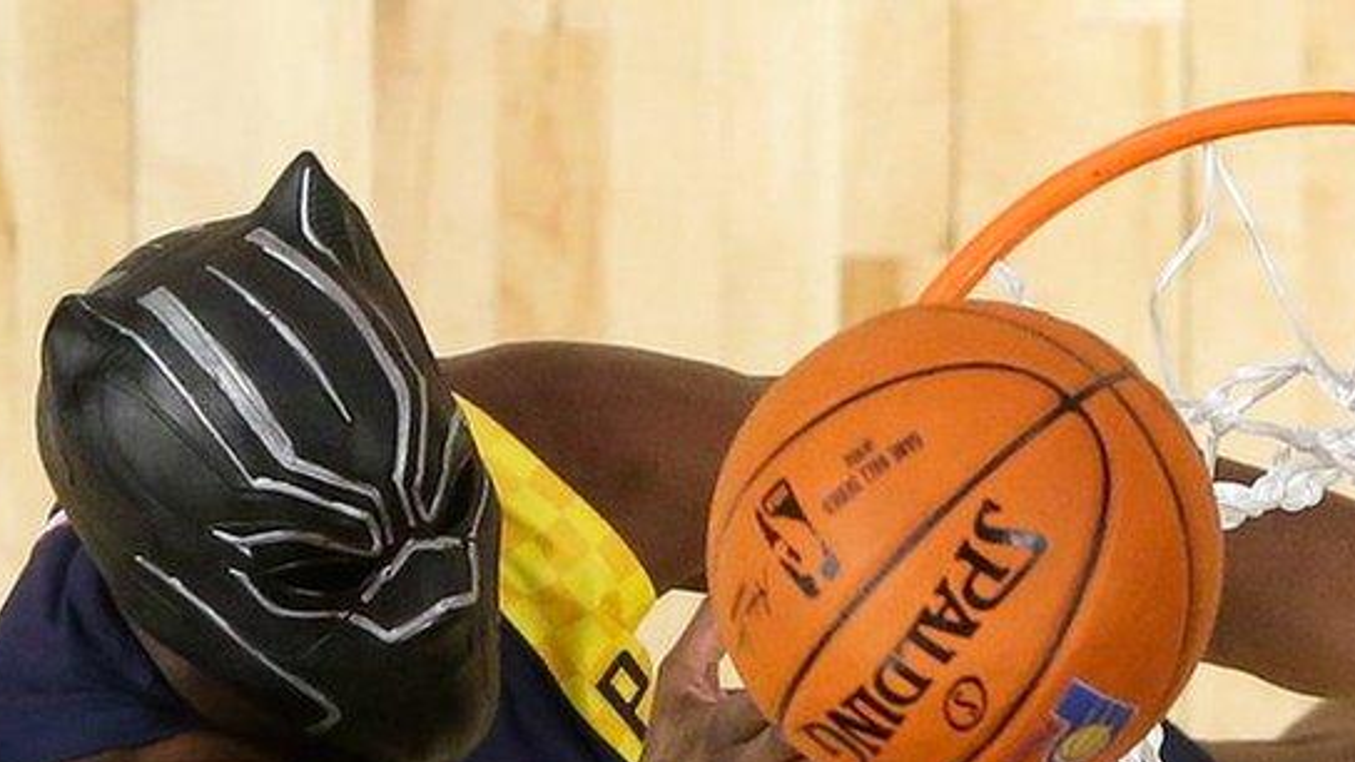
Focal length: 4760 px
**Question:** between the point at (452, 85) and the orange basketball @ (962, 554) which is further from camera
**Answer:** The point at (452, 85) is deeper.

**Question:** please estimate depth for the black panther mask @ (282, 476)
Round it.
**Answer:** Depth: 2.4 m.

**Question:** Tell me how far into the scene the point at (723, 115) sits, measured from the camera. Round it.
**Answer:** Depth: 3.5 m.

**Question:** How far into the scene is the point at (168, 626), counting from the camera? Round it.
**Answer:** The camera is 2.4 m from the point at (168, 626).

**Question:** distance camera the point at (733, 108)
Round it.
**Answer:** The camera is 3.5 m from the point at (733, 108).

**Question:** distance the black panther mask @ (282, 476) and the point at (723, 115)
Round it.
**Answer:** Roughly 1.2 m.

